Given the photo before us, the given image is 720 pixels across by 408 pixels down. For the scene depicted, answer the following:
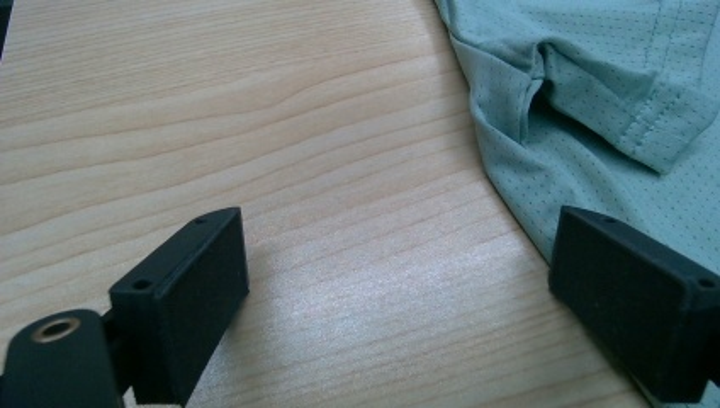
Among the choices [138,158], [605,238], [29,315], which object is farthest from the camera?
[138,158]

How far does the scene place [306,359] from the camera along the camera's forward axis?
3.64 inches

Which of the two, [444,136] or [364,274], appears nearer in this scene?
[364,274]

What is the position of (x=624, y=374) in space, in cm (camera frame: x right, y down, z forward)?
(6.5, 4.2, 9.0)

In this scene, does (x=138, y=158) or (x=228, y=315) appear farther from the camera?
(x=138, y=158)

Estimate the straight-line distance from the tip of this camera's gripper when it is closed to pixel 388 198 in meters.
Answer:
0.009

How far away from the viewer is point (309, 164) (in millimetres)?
120

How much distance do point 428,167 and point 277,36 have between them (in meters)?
0.084

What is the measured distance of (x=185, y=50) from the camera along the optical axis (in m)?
0.144

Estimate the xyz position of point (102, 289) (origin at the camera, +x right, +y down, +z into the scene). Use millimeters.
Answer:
(-71, 23, 100)

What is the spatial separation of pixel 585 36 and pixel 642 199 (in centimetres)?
6.9

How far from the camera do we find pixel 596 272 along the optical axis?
7.4 centimetres

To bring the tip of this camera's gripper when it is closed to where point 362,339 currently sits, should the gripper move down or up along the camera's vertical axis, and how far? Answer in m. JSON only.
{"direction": "down", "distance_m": 0.027}

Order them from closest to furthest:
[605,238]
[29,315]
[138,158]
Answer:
1. [605,238]
2. [29,315]
3. [138,158]

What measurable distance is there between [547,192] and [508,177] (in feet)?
0.038

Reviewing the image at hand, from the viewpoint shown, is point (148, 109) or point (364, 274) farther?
point (148, 109)

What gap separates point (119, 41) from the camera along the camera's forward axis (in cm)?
14.7

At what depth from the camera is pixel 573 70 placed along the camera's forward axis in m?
0.102

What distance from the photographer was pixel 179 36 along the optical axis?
0.148 metres

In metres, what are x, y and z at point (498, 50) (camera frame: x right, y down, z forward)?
(0.041, -0.045, 0.108)

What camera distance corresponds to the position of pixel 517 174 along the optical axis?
10.8 centimetres

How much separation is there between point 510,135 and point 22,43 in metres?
0.188

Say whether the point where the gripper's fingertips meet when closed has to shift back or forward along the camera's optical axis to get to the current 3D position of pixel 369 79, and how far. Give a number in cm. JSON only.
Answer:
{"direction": "forward", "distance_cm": 2.3}

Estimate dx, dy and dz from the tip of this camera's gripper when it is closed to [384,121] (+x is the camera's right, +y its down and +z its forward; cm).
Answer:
(-0.1, -3.6, 1.4)

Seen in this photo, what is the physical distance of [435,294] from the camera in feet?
0.328

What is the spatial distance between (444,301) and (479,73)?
0.225 ft

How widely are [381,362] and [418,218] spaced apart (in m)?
0.042
